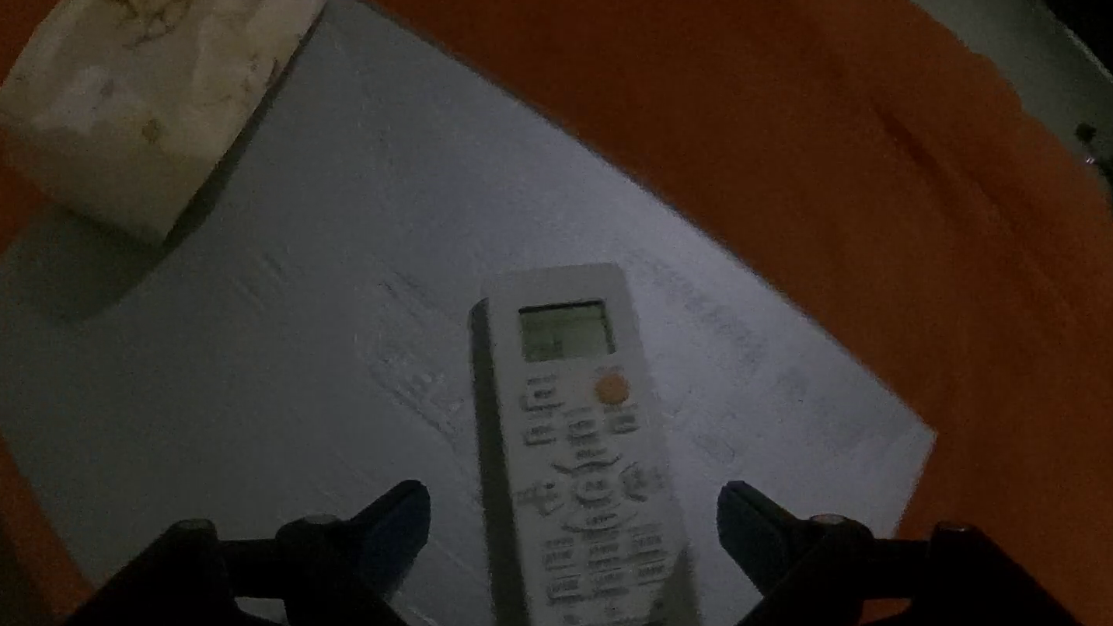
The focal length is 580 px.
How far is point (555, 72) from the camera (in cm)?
27.1
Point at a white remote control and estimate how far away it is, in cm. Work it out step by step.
Position in the image: (599, 526)
Opposite edges: (507, 472), (663, 451)
Size in pixels = sqrt((663 - 507)^2 + (472 - 451)^2) = 157 px
Physical size: about 4.4 cm
Distance = focal length * physical size / size in pixels = 580 * 4.4 / 157 = 16.3 cm
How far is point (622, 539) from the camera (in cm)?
15.3
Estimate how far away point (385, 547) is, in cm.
10.2
